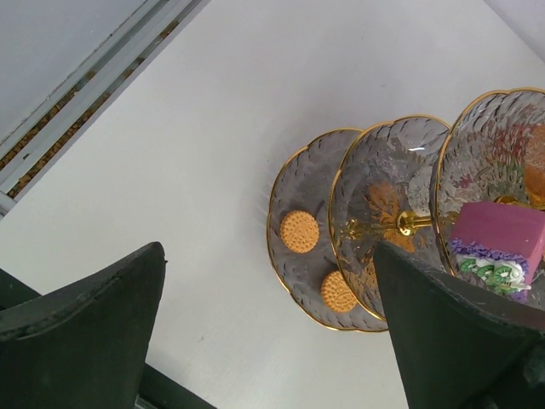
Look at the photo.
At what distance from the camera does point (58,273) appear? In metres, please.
0.362 m
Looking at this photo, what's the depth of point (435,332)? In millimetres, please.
95 mm
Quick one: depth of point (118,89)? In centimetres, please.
40.6 cm
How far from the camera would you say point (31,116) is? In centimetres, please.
41.3 cm
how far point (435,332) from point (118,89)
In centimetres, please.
41.1 cm
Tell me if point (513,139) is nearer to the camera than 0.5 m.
Yes
